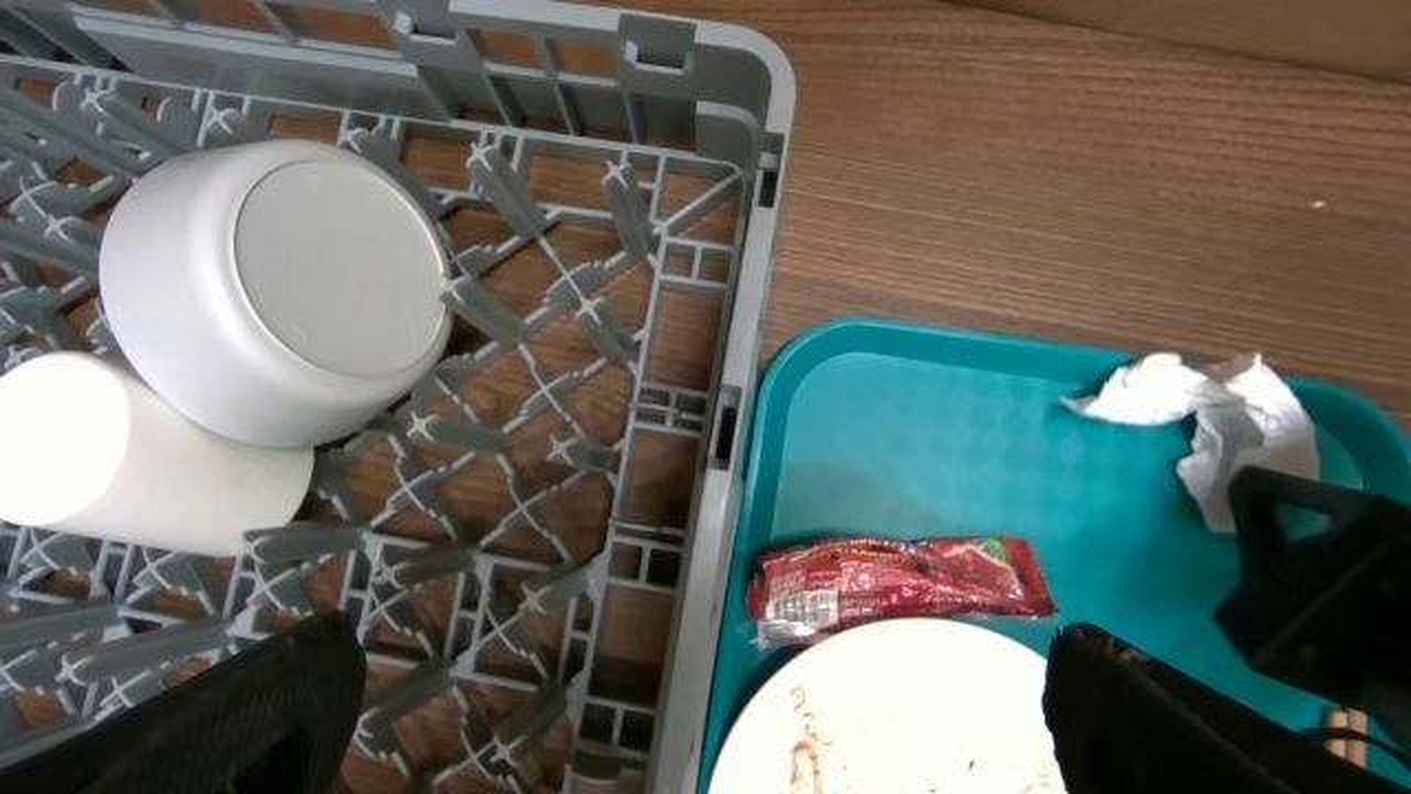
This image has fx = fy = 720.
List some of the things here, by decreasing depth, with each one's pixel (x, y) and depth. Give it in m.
1. teal tray: [863, 426], 0.347 m
2. gray plastic dish rack: [530, 548], 0.330 m
3. crumpled white tissue: [1246, 415], 0.323 m
4. red snack wrapper: [808, 594], 0.317 m
5. white plate: [891, 706], 0.316 m
6. white cup: [276, 294], 0.236 m
7. white cup: [87, 448], 0.231 m

